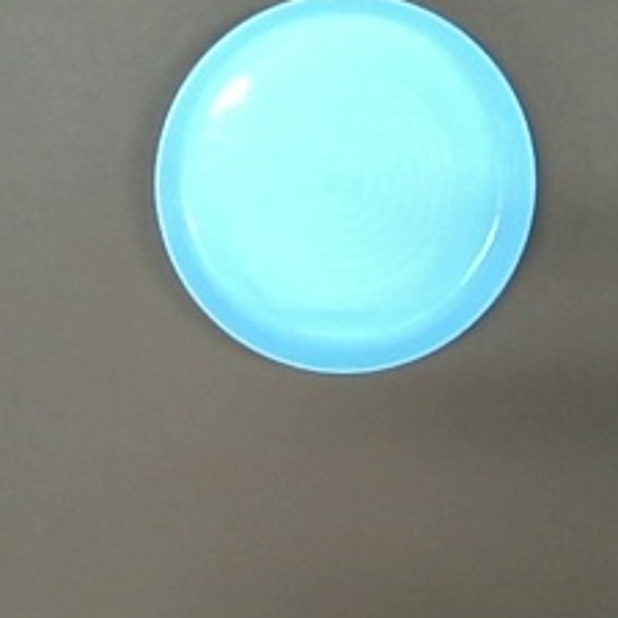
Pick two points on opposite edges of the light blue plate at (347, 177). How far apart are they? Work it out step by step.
Real size ≈ 18.5 cm
Edges: (157, 182), (534, 182)
Size in the image = 534 - 157 = 377 px
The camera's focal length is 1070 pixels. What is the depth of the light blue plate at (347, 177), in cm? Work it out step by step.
Depth = focal length * real size / size in the image = 1070 * 18.5 / 377 = 52.5 cm
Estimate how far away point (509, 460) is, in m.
0.562
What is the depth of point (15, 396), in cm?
55.1
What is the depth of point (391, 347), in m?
0.540
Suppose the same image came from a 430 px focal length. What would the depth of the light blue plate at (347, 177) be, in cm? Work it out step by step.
Depth = focal length * real size / size in the image = 430 * 18.5 / 377 = 21.1 cm
